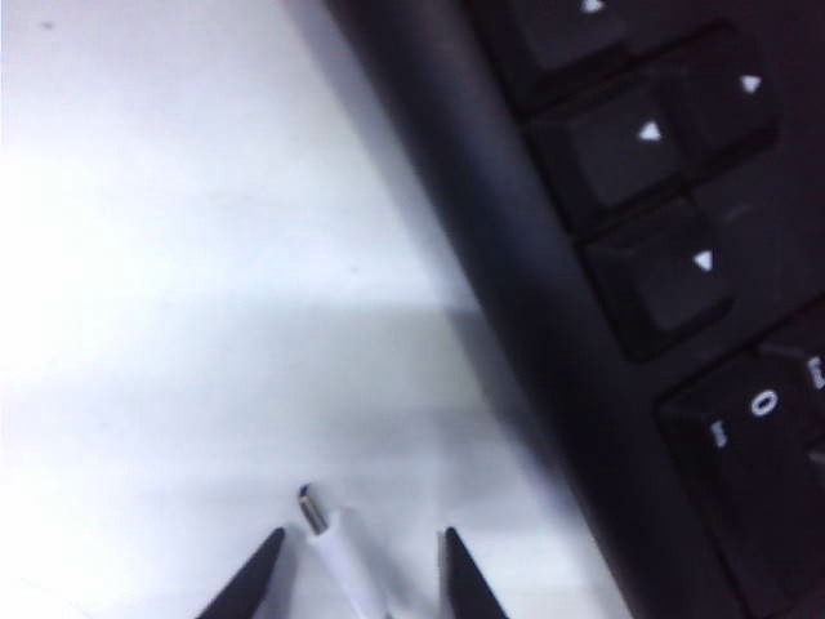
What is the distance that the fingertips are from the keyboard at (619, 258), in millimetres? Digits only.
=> 59
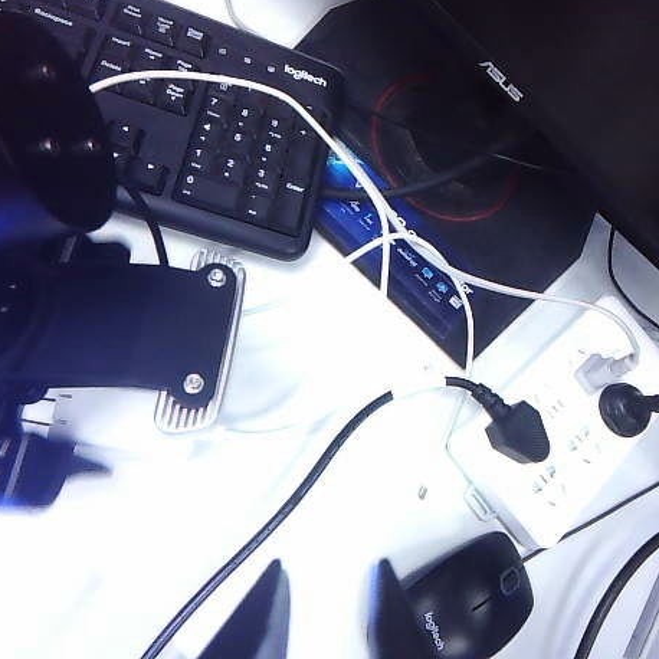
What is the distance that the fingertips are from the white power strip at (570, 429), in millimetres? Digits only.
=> 367
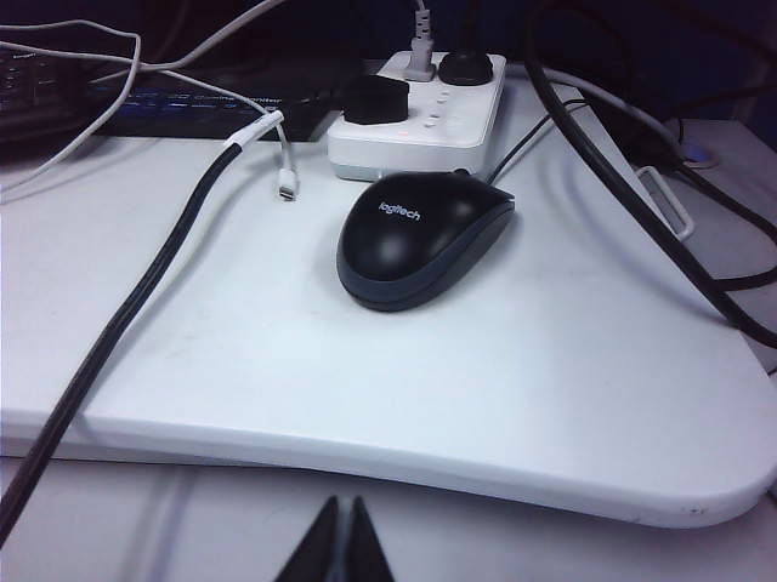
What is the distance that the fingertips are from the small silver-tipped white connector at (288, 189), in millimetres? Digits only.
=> 238
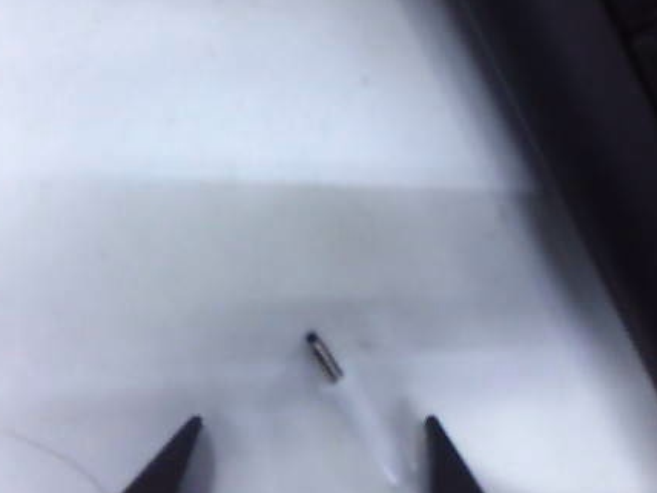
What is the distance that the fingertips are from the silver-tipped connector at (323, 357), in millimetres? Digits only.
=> 14
